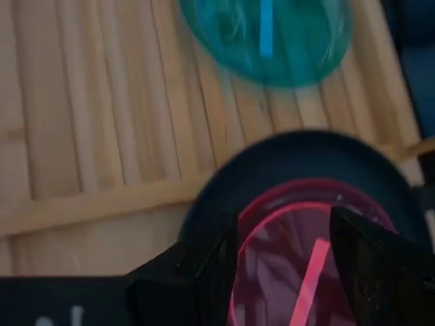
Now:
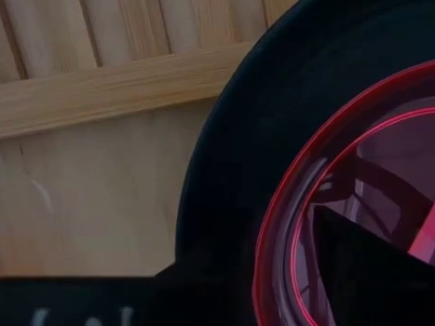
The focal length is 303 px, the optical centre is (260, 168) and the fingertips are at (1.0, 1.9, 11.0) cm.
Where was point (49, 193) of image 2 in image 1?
[80, 259]
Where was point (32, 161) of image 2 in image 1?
[74, 241]
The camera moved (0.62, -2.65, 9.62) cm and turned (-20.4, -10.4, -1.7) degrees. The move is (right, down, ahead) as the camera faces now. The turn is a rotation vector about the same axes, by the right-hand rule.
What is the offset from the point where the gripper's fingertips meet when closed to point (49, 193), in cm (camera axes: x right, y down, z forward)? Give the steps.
Match in image 1: (80, 259)
Lens distortion: small
Without the rotation = (80, 259) rotated by (20.4, 10.4, 1.7) degrees = (152, 142)
Disparity in x = 152 - 49 = 103 px
Pixels from centre = 152 - 260 = -108 px
Depth = (focal length * move right - pixels from centre * move ahead) / disparity = (303 * 0.62 - (-108) * 9.62) / 103 = (187.86 - (-1038.96)) / 103 = 1226.82 / 103 = 11.9 cm
Right of the camera = (x - centre x) * depth / focal length = (49 - 260) * 11.9 / 303 = -8.3 cm
Down from the camera = (y - centre y) * depth / focal length = (193 - 168) * 11.9 / 303 = 1.0 cm
Offset = (right, down, depth) - fingertips = (-8.3, 1.0, 11.9) - (1.0, 1.9, 11.0) = (-9.3, -0.9, 0.9) cm
Would closing now pinch that exact spot? no
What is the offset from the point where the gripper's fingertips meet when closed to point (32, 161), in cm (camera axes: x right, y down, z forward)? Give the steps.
Match in image 1: (74, 241)
Lens distortion: small
Without the rotation = (74, 241) rotated by (20.4, 10.4, 1.7) degrees = (145, 126)
Disparity in x = 145 - 32 = 113 px
Pixels from centre = 145 - 260 = -115 px
Depth = (focal length * move right - pixels from centre * move ahead) / disparity = (303 * 0.62 - (-115) * 9.62) / 113 = (187.86 - (-1106.3)) / 113 = 1294.16 / 113 = 11.5 cm
Right of the camera: about -8.8 cm
Down from the camera: about -0.3 cm
Offset = (right, down, depth) - fingertips = (-8.8, -0.3, 11.5) - (1.0, 1.9, 11.0) = (-9.8, -2.2, 0.5) cm
Would closing now pinch that exact spot? no
